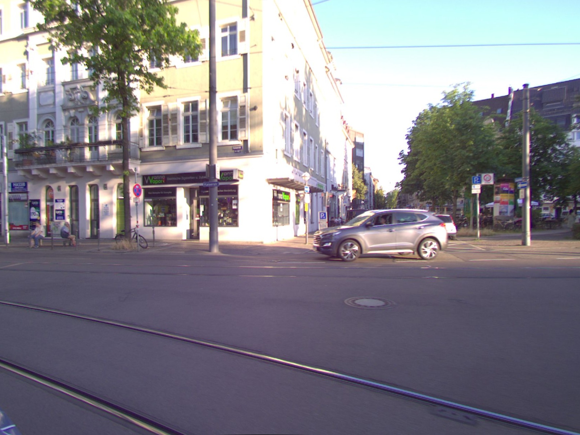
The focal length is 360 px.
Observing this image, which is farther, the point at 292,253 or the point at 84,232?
the point at 84,232

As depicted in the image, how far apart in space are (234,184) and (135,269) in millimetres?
9450

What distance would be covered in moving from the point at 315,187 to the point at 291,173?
2540 mm

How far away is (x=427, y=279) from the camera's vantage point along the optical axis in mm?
8461

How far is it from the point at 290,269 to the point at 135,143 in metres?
14.7

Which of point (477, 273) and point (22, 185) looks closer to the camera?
point (477, 273)

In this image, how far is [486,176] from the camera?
830 inches

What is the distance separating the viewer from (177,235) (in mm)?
19763

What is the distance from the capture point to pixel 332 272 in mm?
9439

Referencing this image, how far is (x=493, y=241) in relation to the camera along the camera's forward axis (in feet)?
69.5

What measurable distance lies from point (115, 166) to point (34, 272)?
465 inches

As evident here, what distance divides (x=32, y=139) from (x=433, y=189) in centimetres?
3661

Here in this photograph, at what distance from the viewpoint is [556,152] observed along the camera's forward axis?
1229 inches

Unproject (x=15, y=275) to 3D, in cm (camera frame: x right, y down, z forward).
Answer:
(-704, 145, 881)

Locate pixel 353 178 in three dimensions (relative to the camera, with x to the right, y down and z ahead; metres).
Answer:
(12.31, -7.31, 71.56)

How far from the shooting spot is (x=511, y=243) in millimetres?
19872

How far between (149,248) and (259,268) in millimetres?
8839

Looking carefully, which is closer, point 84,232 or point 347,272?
point 347,272

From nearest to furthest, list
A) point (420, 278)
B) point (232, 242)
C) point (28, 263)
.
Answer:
1. point (420, 278)
2. point (28, 263)
3. point (232, 242)

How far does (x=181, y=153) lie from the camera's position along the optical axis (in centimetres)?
1973

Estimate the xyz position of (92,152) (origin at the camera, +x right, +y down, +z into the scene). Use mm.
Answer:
(-12221, -3922, 21523)

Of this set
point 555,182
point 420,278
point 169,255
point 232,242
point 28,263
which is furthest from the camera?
point 555,182

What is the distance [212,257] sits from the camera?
13.8 metres
